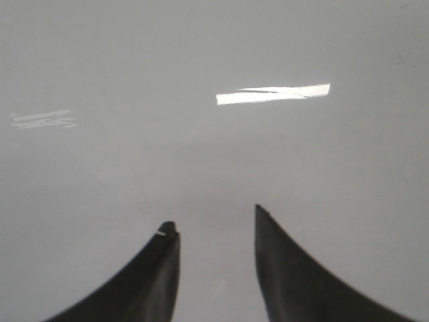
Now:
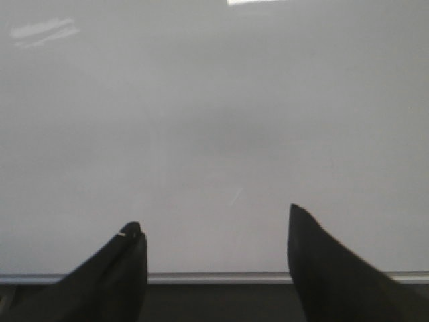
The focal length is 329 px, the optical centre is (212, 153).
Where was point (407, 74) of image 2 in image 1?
[359, 159]
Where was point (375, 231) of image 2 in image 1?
hidden
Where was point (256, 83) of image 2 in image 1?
[235, 162]
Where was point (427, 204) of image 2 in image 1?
[393, 280]
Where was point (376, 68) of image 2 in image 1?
[334, 154]
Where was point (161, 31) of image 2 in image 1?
[157, 118]
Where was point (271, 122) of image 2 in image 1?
[248, 197]
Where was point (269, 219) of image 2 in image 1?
[248, 293]
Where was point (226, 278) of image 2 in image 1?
out of view
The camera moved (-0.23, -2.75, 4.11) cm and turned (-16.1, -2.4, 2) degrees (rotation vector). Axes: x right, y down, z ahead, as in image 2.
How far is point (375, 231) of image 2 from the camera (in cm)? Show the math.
Match in image 1: hidden, so can't triangulate
Depth by eye: about 38.2 cm
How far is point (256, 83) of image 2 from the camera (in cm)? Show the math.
Match in image 1: (235, 162)
Lens distortion: small
Without the rotation = (235, 162) rotated by (16.1, 2.4, -2) degrees = (249, 66)
Shift in y = 66 - 83 = -17 px
Pixels from centre = 66 - 153 = -87 px
Depth = (focal length * move down - pixels from centre * move ahead) / shift = (329 * (-2.75) - (-87) * 4.11) / (-17) = (-904.75 - (-357.57)) / (-17) = -547.18 / (-17) = 32.2 cm
